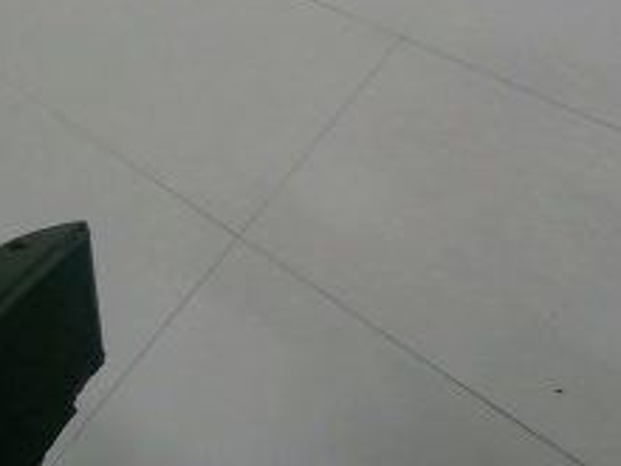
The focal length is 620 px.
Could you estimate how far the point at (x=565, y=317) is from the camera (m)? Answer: 0.168
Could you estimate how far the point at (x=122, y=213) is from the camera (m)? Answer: 0.212
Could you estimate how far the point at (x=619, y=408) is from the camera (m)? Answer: 0.156
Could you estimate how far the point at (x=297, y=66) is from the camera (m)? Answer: 0.224
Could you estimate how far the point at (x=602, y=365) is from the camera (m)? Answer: 0.161
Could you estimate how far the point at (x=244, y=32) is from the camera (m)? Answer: 0.236
